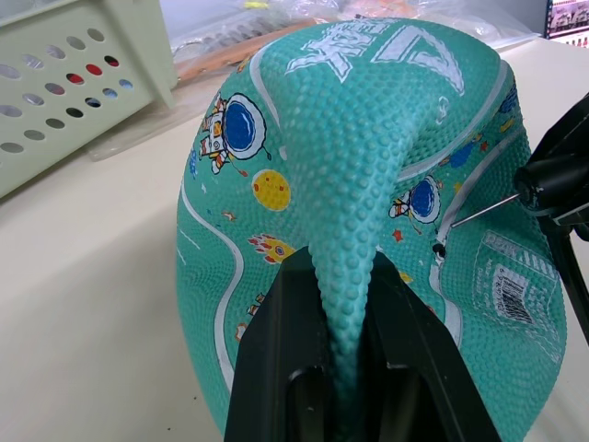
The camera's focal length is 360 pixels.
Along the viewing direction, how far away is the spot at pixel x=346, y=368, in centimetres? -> Approximately 6.1 cm
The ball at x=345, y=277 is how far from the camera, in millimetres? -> Approximately 62 mm
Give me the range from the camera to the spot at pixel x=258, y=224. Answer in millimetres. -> Approximately 120 mm
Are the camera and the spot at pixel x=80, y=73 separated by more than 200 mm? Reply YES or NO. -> YES
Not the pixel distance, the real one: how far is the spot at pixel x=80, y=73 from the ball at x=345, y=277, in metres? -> Approximately 0.306 m
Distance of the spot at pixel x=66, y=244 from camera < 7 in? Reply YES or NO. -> NO
